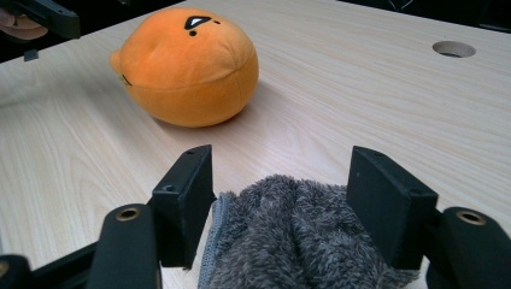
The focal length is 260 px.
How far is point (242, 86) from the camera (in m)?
0.238
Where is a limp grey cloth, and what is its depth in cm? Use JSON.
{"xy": [289, 240], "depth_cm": 12.9}
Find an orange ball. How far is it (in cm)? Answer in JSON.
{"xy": [184, 64], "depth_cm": 21.4}
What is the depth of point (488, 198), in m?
0.192
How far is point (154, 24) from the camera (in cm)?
22.8
